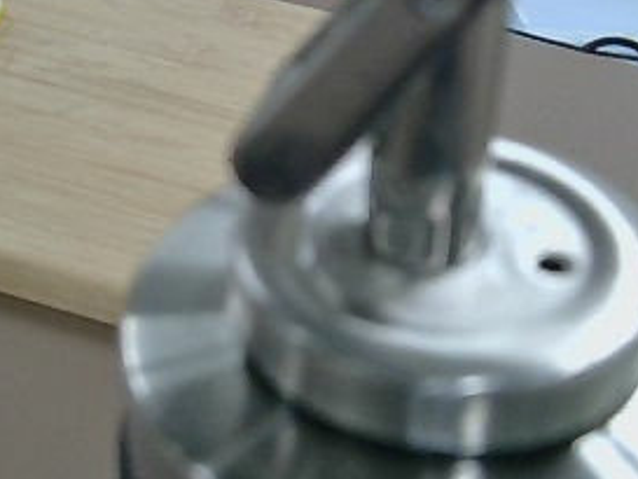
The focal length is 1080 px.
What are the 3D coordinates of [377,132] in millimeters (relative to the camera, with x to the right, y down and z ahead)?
(8, -15, 152)

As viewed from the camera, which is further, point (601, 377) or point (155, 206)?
point (155, 206)

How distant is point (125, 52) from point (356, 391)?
0.353 meters

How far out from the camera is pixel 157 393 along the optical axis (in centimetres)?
16.2

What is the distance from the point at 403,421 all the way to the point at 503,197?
0.153ft

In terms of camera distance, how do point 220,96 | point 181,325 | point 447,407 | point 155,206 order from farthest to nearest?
point 220,96 > point 155,206 > point 181,325 > point 447,407

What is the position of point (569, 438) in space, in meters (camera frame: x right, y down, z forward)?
(0.035, 0.028, 0.155)

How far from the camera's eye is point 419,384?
0.147 m

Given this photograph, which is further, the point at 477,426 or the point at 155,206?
the point at 155,206

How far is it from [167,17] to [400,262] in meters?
0.371

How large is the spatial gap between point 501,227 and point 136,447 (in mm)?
66

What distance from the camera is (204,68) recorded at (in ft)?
1.550

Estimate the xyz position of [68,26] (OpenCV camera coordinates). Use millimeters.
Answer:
(-114, -97, 486)

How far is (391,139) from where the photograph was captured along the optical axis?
0.507 feet

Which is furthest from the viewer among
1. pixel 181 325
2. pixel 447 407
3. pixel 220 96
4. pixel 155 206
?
pixel 220 96

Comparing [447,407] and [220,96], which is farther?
[220,96]

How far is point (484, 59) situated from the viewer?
0.477ft

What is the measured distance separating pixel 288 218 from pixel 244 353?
23 mm

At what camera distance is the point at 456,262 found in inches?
6.46

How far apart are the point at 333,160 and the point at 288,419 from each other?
0.039 m

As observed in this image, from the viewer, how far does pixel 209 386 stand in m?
0.162

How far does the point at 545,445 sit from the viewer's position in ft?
0.505

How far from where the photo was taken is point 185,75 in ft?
1.524
